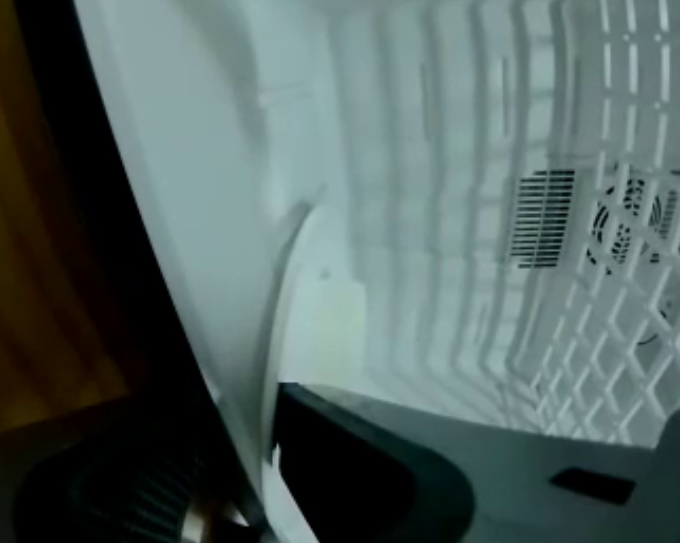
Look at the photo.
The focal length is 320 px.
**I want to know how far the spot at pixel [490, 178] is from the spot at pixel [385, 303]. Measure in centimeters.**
approx. 15.0 centimeters

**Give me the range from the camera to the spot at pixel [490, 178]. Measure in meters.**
approx. 0.249 meters

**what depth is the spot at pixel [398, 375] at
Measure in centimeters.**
approx. 37.3 centimeters

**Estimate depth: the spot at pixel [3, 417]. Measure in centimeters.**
approx. 5.8 centimeters

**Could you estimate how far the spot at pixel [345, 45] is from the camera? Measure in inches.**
approx. 7.8 inches

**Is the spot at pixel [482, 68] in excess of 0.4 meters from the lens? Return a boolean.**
false

